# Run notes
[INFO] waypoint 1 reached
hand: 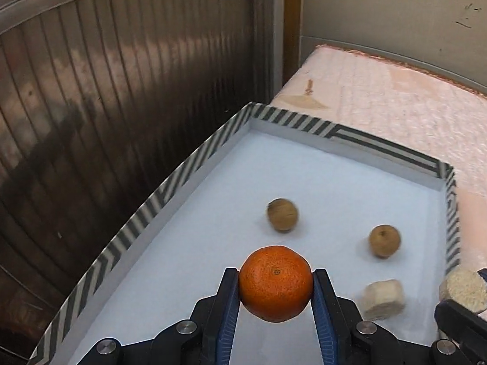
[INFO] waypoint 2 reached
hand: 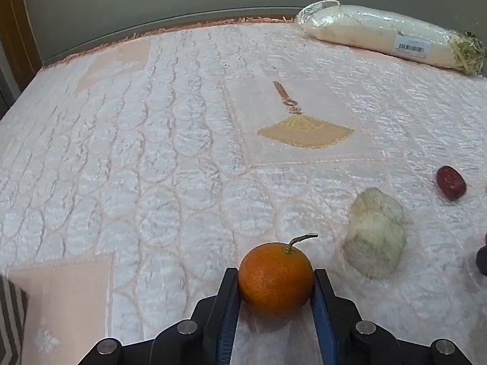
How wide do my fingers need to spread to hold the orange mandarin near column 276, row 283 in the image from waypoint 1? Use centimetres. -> Around 3.1 cm.
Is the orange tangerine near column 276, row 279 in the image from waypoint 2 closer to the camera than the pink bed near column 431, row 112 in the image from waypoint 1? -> Yes.
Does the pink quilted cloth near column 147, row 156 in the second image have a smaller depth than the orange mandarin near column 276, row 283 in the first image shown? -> No.
